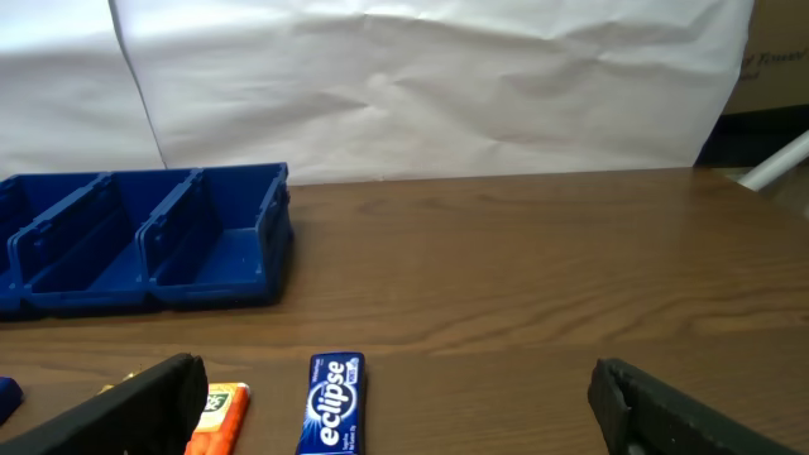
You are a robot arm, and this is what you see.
Input: To center the blue pack at pixel 333,434 on the gripper's axis, what sideways and vertical motion is required? [inches]
Output: 1.7 to the left, then 5.7 down
Input: fingertips to the blue pack at pixel 333,434, forward component along the approach axis only? [inches] Leave out the unit.
Output: 3.2
